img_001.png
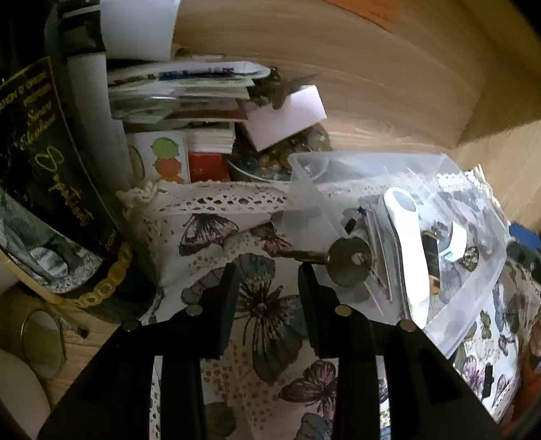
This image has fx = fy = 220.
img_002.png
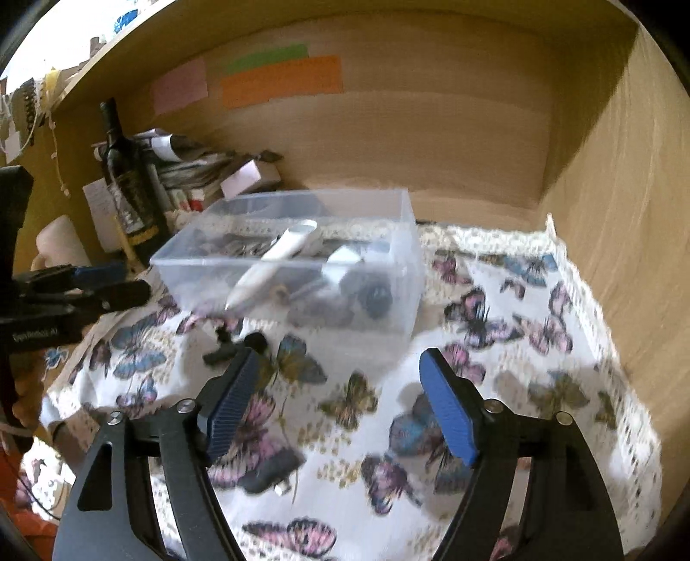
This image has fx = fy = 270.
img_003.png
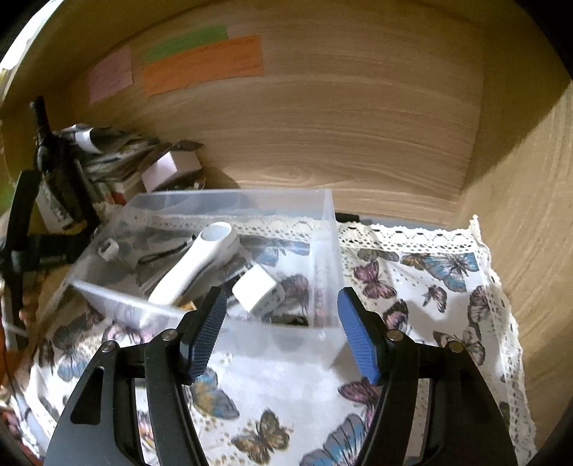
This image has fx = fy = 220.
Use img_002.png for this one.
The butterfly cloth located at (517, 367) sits 181 mm from the camera.
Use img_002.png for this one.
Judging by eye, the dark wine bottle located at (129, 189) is 276 mm from the camera.
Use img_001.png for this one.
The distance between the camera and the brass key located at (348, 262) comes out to 93 mm.
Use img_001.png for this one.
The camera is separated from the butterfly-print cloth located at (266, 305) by 143 mm.
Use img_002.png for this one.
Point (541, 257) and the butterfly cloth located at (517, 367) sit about 185 mm from each other.
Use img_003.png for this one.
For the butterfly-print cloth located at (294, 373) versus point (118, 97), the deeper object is point (118, 97).
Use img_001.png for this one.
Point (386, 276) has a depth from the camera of 167 mm.
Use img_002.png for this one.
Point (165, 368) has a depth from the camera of 206 mm.
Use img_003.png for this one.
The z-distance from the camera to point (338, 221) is 280 mm.
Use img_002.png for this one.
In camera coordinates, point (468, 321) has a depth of 230 mm.
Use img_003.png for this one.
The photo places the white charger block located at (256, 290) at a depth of 180 mm.
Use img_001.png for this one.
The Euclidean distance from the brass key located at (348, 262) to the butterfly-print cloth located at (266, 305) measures 74 mm.
